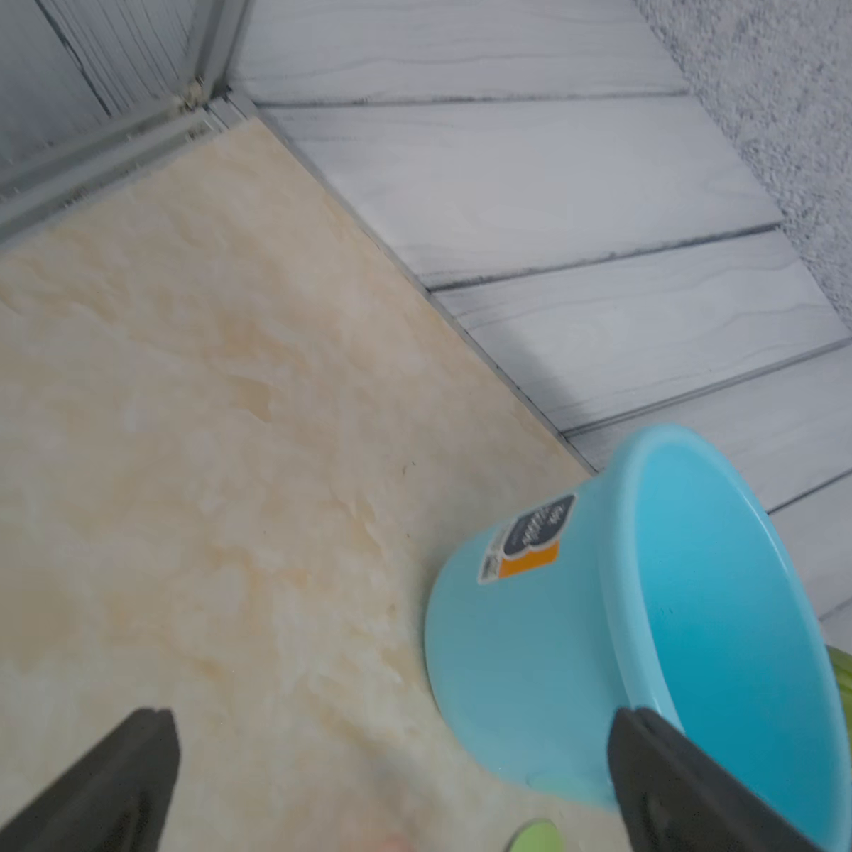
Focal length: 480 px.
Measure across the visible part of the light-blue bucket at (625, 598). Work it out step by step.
Real size ≈ 22.4 cm
Edge pixels: (488, 769), (810, 608)
Size in pixels = sqrt((810 - 488)^2 + (769 - 608)^2) = 360 px
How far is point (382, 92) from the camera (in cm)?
40.5
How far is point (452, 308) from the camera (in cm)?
50.6
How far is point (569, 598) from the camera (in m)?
0.237
